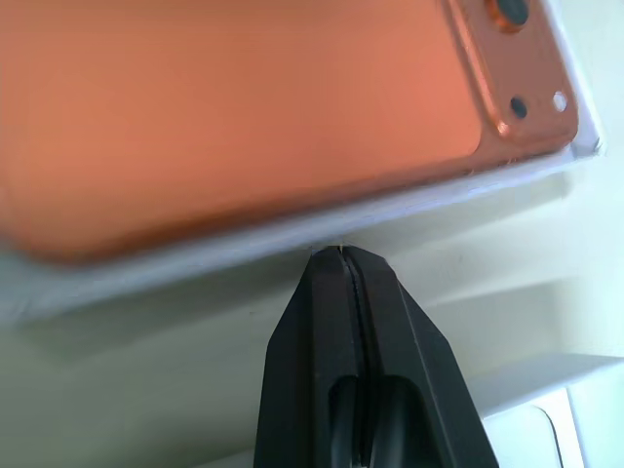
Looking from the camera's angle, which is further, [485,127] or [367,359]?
[485,127]

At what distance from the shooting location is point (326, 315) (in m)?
0.066

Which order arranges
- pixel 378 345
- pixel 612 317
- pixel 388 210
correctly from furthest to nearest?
pixel 612 317 → pixel 388 210 → pixel 378 345

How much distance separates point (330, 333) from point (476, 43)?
0.284 ft

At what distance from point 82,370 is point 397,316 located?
6.4 cm

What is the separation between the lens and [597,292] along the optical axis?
13.3 centimetres

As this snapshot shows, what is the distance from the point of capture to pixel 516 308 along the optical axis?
0.118 metres

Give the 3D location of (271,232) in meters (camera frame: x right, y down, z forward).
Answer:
(-0.007, 0.000, 0.082)

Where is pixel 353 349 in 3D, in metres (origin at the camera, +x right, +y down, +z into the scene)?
(0.007, 0.018, 0.061)

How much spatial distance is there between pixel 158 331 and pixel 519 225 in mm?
111

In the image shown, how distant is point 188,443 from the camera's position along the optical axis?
83mm

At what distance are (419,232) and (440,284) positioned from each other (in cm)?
1.6

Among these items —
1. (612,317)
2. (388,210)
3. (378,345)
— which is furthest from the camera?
(612,317)

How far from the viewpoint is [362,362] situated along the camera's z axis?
0.062 m

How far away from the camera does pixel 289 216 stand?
82mm

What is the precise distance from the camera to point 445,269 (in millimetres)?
109

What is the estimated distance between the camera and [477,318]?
0.111 metres

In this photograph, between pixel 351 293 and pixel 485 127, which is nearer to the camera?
pixel 351 293

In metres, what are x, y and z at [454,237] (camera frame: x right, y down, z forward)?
(0.043, 0.001, 0.111)

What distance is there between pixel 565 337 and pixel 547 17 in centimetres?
10.2

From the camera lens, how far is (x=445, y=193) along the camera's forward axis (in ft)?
0.339
